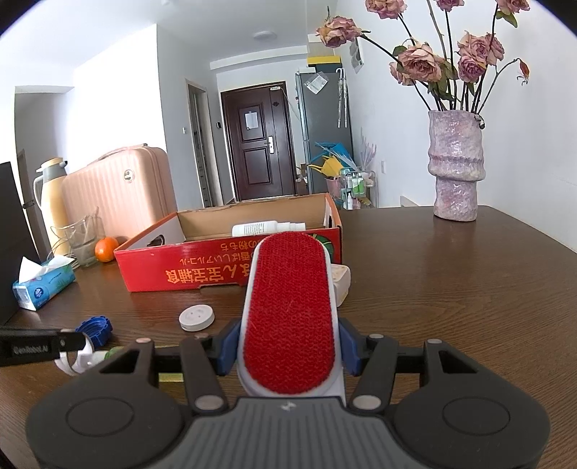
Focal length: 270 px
### Out of the purple vase and the point at [485, 286], which is closer in?
the point at [485, 286]

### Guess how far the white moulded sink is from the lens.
This image doesn't seem to have a white moulded sink in it.

### What's the length of the vector from the lint brush located at [290, 310] to the point at [354, 106]?
approximately 111.6 inches

### So which is further, the point at [485, 332] or the point at [199, 218]?
the point at [199, 218]

### Say how far the point at [108, 106] is from the point at [291, 115].
approximately 120.6 inches

### Is there a red cardboard box in view? (Y/N)
Y

